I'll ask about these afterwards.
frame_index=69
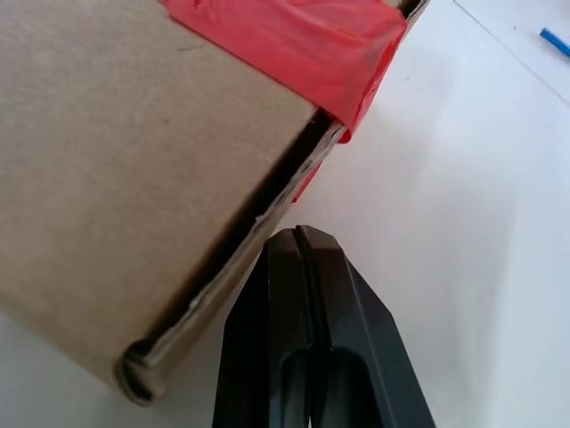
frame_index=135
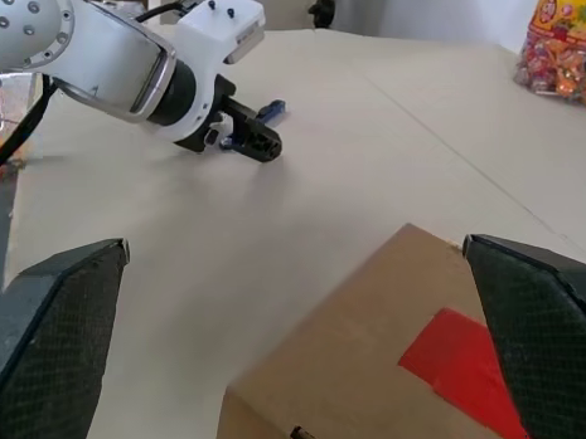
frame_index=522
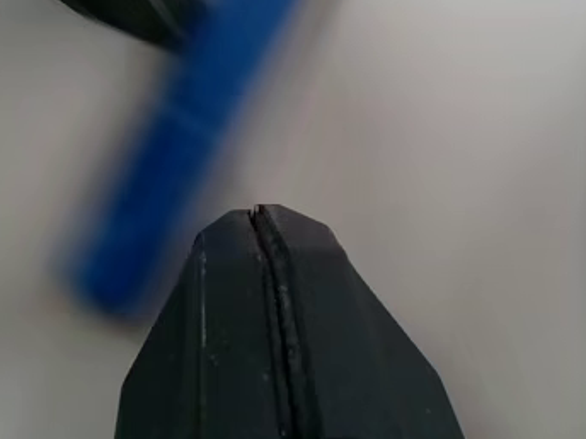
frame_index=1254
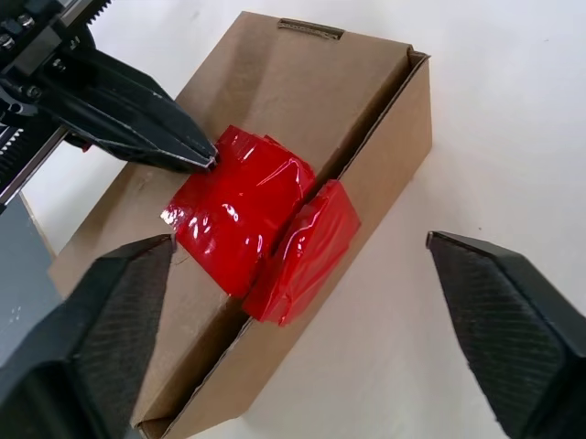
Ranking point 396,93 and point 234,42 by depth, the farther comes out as point 234,42.
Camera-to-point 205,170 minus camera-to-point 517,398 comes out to 0.062 meters.
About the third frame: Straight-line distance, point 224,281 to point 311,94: 0.069 meters.
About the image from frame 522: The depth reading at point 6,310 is 0.105 meters.
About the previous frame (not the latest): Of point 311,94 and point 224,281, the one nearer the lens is point 224,281.
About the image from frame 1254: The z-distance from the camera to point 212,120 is 0.144 meters.
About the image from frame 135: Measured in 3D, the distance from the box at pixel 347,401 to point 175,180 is 0.259 meters.
